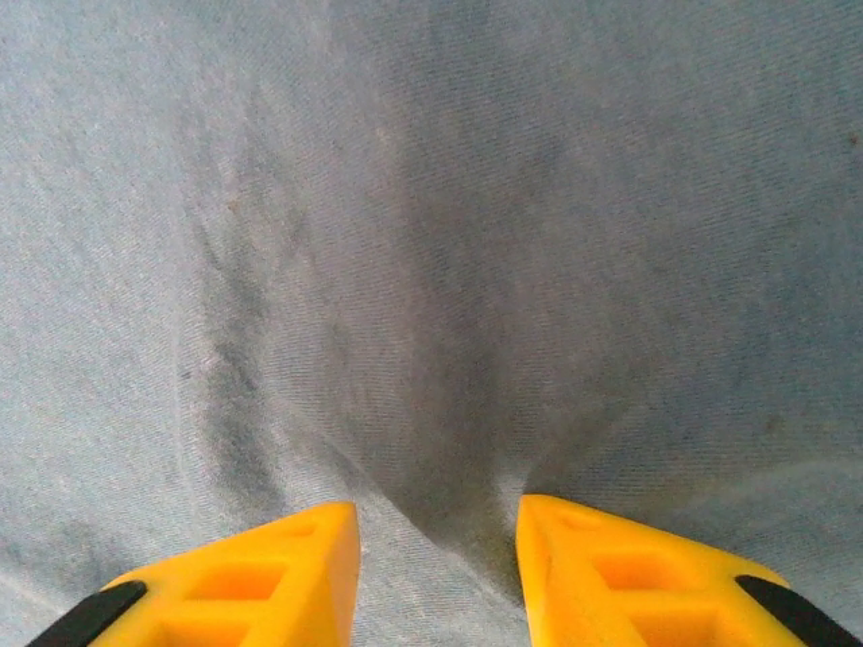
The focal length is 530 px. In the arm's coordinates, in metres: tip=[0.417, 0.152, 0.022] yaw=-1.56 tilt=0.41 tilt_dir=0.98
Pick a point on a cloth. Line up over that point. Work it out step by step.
Cloth: at (426, 262)
Spot straight below the gripper: (453, 498)
Error right in the image ~ -0.004 m
Error up in the image ~ 0.046 m
Image right, in the arm's axes = (cos(yaw), sin(yaw)) = (cos(-1.56), sin(-1.56)) = (0.011, -1.000)
Image up, in the arm's axes = (-sin(yaw), cos(yaw)) = (1.000, 0.011)
Move = error right * image right + error up * image up = -0.004 * (0.011, -1.000) + 0.046 * (1.000, 0.011) = (0.046, 0.005) m
Goal = tip + move = (0.417, 0.152) + (0.046, 0.005) = (0.463, 0.157) m
Distance to move = sqrt(0.046**2 + 0.005**2) = 0.046 m
Already lined up (within 0.02 m)? 0.046 >= 0.02, so no
